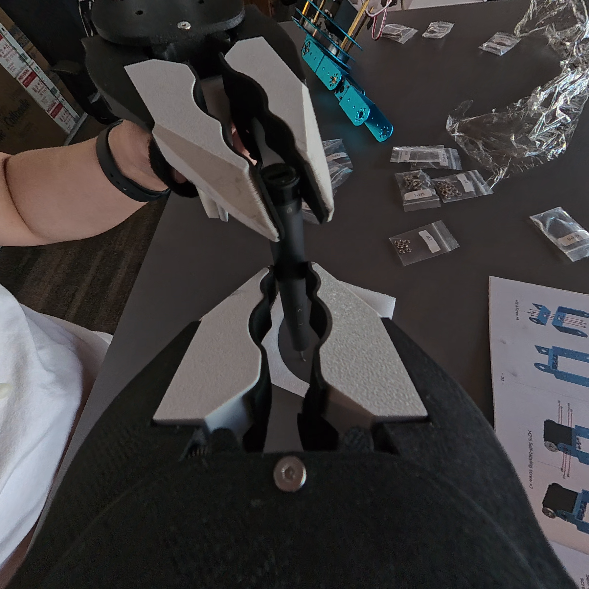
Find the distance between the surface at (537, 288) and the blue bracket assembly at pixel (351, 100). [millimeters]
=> roughly 312 mm
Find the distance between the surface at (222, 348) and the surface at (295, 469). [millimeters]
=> roughly 42 mm
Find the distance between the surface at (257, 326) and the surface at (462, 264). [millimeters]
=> roughly 270 mm
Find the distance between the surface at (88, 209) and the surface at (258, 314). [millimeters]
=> roughly 291 mm
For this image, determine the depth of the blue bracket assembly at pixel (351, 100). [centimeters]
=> The blue bracket assembly at pixel (351, 100) sits about 35 cm away.
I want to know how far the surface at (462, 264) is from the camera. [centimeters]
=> The depth is 28 cm.
